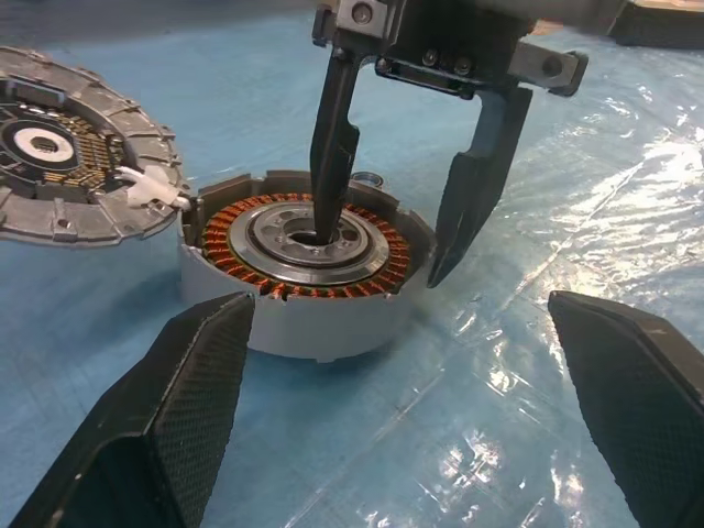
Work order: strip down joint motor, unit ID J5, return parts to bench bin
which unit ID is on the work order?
The unit ID is J5.
distance camera the point at (653, 308)
Give it in centimetres.
about 20.8cm
What's the spatial distance between the point at (578, 328) and the motor housing @ (297, 320)? Give it in centimetres.
about 8.0cm
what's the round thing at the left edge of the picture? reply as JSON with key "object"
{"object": "round grey cover with a circuit board"}
From this vantage point, how far off is the point at (454, 405)? Give it in centimetres.
about 15.9cm
Between the point at (564, 296) and the motor housing @ (297, 320), which is further from where the shot was taken?
the motor housing @ (297, 320)
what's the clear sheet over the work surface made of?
It looks like thin, shiny plastic film.
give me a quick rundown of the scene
A partly opened electric motor sits on a blue surface, with a round cover carrying electronics to its left. A black two-finger gripper reaches in from above, with one finger in the motor's central opening. Two more dark gripper jaws show at the lower left and lower right.
